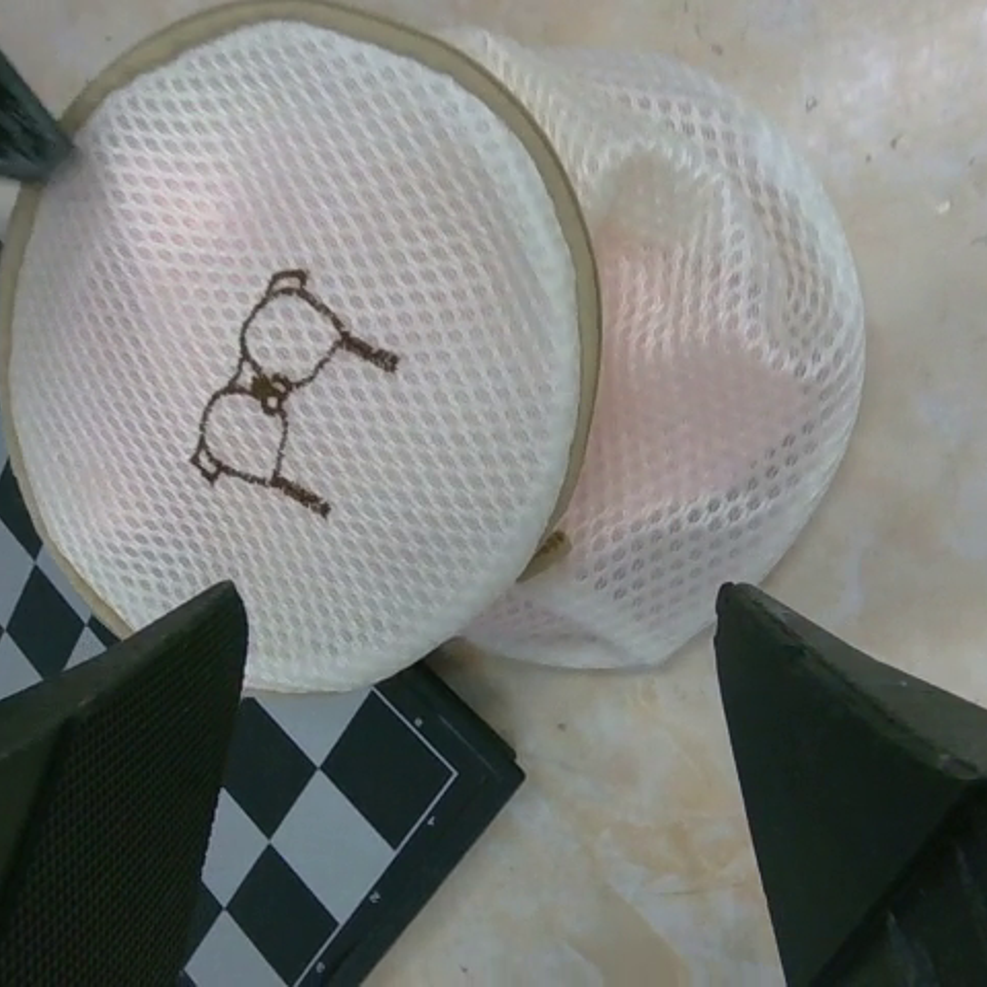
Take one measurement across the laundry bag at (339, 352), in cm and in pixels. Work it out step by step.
Physical size ≈ 21.5 cm
Edge pixels: (2, 299), (848, 434)
Size in pixels = √((848 − 2)² + (434 − 299)²) = 857 px
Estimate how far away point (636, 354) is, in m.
0.207
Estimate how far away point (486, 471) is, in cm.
19.6
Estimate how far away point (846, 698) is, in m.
0.095
